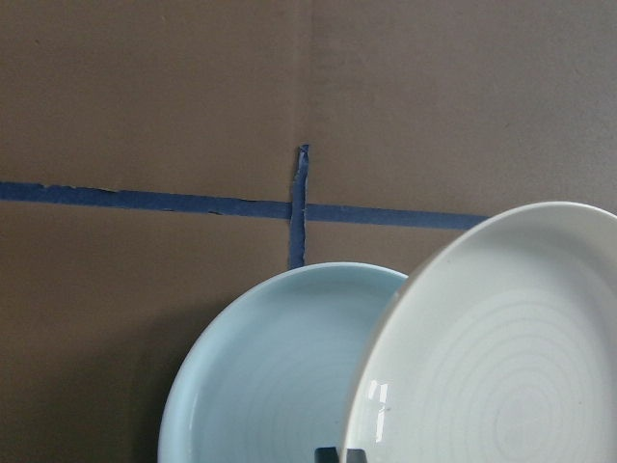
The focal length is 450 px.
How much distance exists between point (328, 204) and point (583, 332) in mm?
135

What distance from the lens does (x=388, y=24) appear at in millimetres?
267

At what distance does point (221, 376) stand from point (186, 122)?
132 millimetres

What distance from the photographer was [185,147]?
9.48 inches

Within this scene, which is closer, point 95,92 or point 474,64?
point 95,92

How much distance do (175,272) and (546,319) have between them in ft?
0.571

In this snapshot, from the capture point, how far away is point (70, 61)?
23.3cm

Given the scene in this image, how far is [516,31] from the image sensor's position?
0.930 ft

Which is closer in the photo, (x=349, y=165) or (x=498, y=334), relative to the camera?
(x=498, y=334)

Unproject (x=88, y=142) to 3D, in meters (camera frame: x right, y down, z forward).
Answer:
(-0.112, -0.050, 0.232)

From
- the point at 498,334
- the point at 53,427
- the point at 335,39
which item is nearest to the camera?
the point at 498,334

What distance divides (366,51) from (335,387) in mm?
189

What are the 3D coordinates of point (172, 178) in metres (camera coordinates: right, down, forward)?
(-0.071, -0.032, 0.239)

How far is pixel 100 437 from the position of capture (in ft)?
0.735

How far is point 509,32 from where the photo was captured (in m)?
0.282

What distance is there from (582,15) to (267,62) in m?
0.210

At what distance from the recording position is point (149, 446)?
0.747 feet

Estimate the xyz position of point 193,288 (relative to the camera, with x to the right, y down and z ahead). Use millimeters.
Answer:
(-60, 26, 237)

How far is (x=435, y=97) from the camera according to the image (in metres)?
0.270

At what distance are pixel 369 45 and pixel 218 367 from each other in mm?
197

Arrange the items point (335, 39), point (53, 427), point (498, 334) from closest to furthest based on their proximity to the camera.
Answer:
1. point (498, 334)
2. point (53, 427)
3. point (335, 39)

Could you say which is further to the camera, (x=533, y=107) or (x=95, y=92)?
(x=533, y=107)

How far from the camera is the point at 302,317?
23.1cm
